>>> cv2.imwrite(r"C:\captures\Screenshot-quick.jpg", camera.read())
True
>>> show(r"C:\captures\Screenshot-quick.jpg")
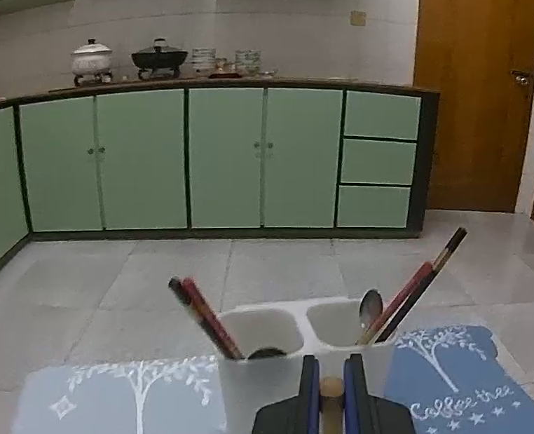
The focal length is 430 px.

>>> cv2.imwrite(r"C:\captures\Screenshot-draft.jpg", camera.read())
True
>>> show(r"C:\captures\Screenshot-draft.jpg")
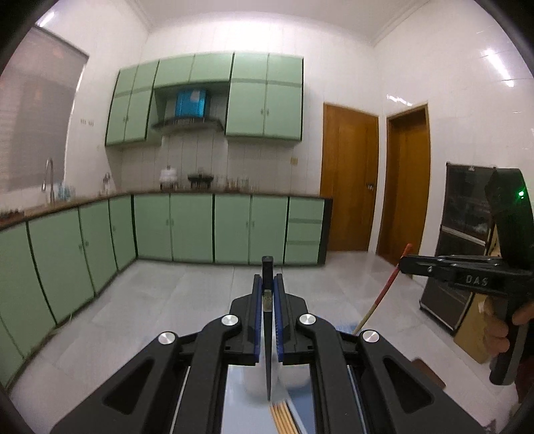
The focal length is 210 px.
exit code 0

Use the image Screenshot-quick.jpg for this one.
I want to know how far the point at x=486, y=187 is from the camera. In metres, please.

2.65 m

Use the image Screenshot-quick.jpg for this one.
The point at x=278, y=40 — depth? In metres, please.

2.35 m

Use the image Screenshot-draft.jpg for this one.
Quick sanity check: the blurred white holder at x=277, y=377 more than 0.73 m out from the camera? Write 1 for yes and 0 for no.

0

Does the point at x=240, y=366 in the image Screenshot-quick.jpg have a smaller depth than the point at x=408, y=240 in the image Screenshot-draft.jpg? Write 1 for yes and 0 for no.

1

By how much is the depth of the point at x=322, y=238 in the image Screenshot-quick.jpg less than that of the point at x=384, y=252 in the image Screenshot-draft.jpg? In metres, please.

0.47 m

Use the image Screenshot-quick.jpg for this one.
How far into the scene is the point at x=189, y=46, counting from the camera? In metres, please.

2.36 m

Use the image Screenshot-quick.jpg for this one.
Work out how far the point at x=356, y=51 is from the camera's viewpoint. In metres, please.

2.37 m

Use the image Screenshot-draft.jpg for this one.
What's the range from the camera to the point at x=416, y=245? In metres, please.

1.97 m

